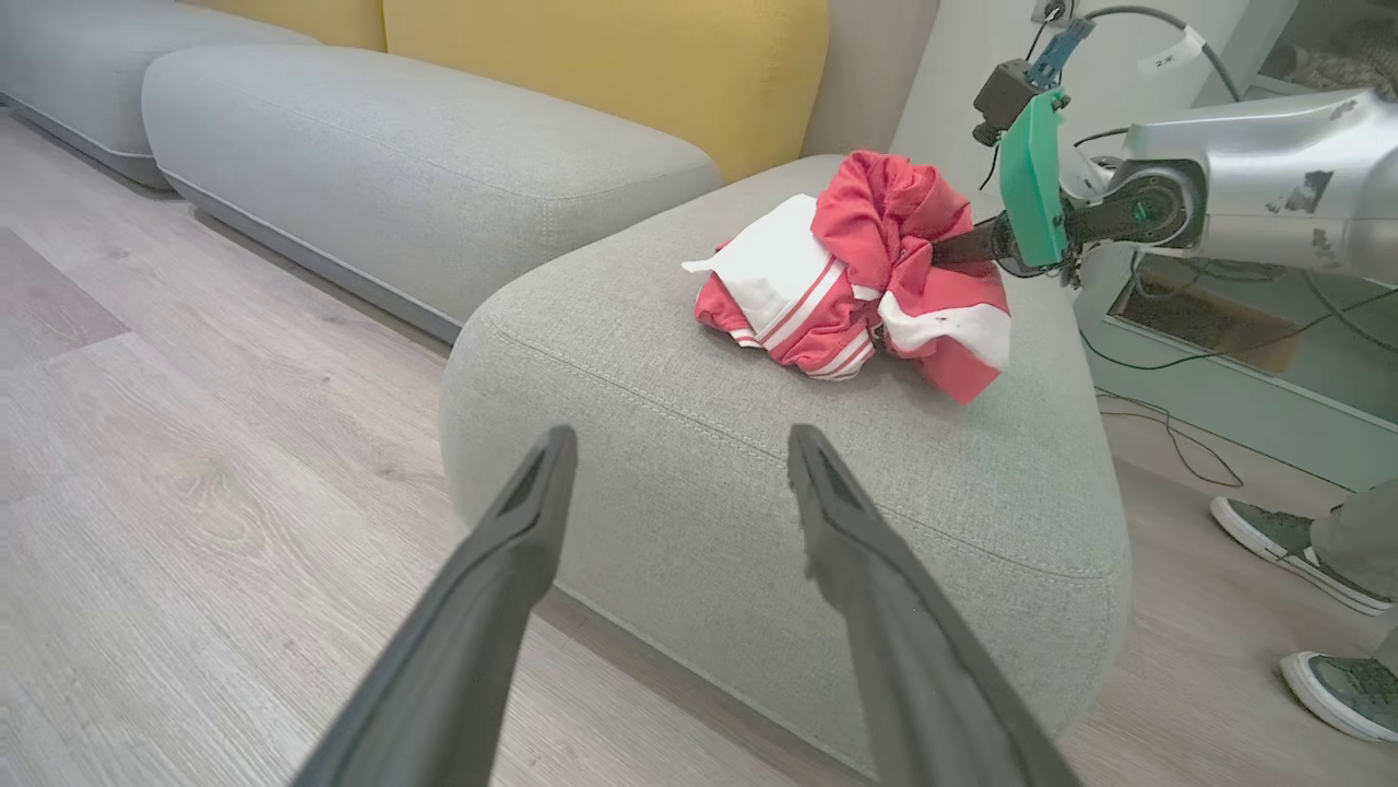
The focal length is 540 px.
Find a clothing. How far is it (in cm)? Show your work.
Location: (862, 285)
Opposite edges: (724, 243), (1005, 293)
Span in pixels = sqrt((1005 - 724)^2 + (293 - 243)^2) = 285 px
Physical span: about 20.1 cm
Distance = focal length * physical span / span in pixels = 540 * 20.1 / 285 = 38.1 cm
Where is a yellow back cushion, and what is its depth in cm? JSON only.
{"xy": [612, 65], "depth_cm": 115.2}
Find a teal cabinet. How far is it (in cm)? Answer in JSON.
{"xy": [1234, 384], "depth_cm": 114.7}
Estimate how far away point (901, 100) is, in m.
1.275
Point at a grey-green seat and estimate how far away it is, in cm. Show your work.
Location: (700, 415)
Opposite edges: (525, 274), (1125, 625)
Span in pixels = sqrt((1125 - 525)^2 + (625 - 274)^2) = 695 px
Physical span: about 52.1 cm
Distance = focal length * physical span / span in pixels = 540 * 52.1 / 695 = 40.5 cm
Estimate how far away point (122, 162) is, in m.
1.168
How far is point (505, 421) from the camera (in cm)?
43.0
